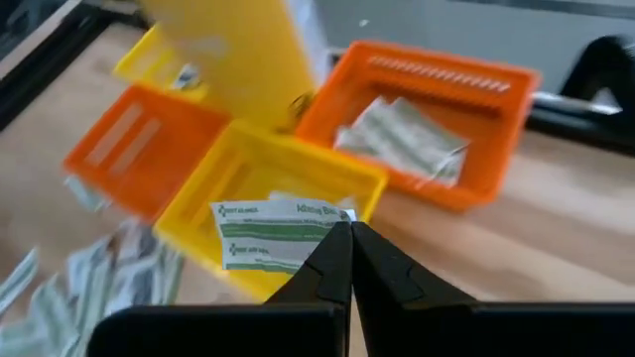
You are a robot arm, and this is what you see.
How far away from the viewer does point (284, 183) sit (cm)? No need to be exact. Leave out the unit.
30

Please tell me the depth of point (217, 113) as seen from the camera. I need it in cm. No need to be exact. Leave out the unit.
28

Between point (610, 80) and point (4, 219), how far is it (cm)? No need to be exact. Leave out the unit.
63

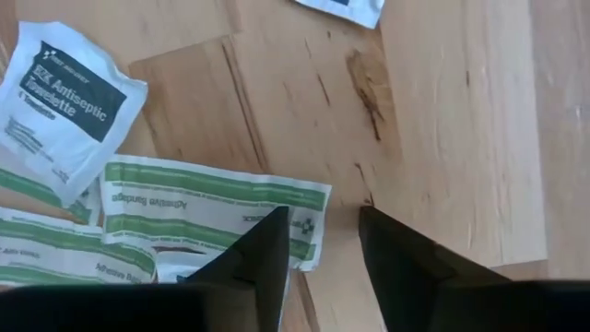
How far away from the viewer does point (449, 175) sit (cm)? No need to be exact. Leave out the unit.
10

Please tell me the depth of point (196, 223) as seen from the camera. I need it in cm. No need to be exact. Leave out the unit.
11

Between point (196, 223) and point (288, 297), how far is it (cm)? No need to be exact. Leave out the unit.
5

